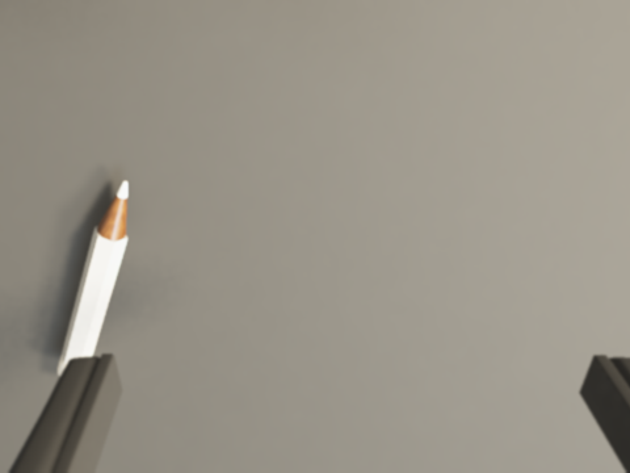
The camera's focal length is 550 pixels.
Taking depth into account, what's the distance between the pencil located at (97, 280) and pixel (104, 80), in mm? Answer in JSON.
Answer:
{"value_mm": 64}
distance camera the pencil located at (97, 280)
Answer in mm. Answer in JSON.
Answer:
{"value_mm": 175}
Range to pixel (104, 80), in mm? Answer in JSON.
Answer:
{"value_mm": 152}
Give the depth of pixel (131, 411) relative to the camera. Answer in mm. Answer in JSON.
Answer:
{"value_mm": 222}
